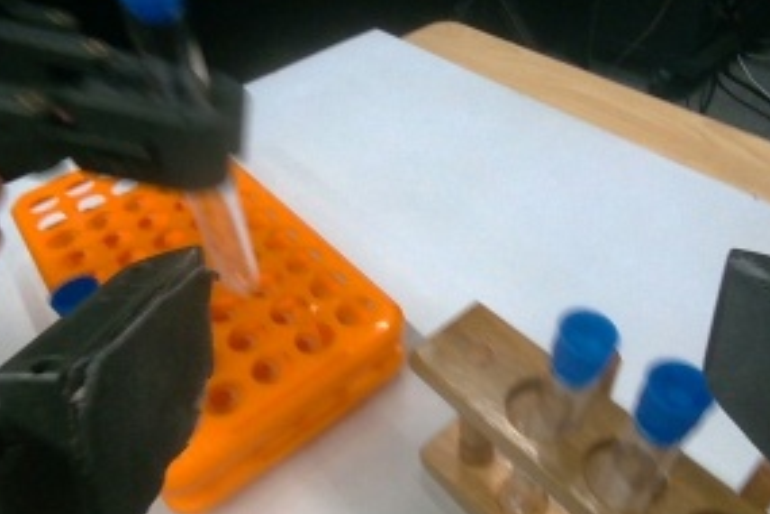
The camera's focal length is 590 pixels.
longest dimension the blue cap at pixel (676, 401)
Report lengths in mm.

Approximately 21 millimetres.

